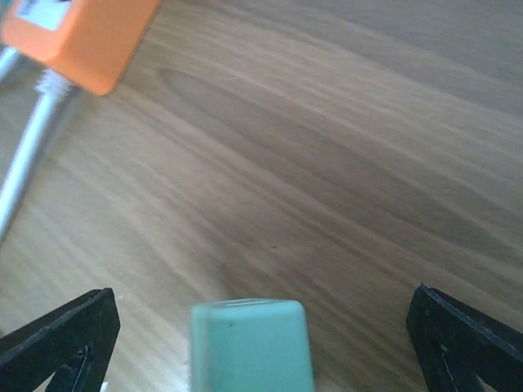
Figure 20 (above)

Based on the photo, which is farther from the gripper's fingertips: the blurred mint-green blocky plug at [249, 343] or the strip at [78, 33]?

The strip

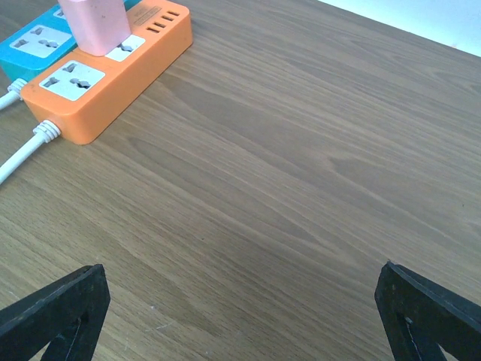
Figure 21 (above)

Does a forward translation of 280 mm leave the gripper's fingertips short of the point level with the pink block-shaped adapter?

Nope

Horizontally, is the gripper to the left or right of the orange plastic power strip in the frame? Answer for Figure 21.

Right

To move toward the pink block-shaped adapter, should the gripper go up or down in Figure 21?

Up

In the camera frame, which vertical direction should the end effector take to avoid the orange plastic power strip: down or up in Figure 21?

Down

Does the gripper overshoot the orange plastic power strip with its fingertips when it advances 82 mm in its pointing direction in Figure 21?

Nope

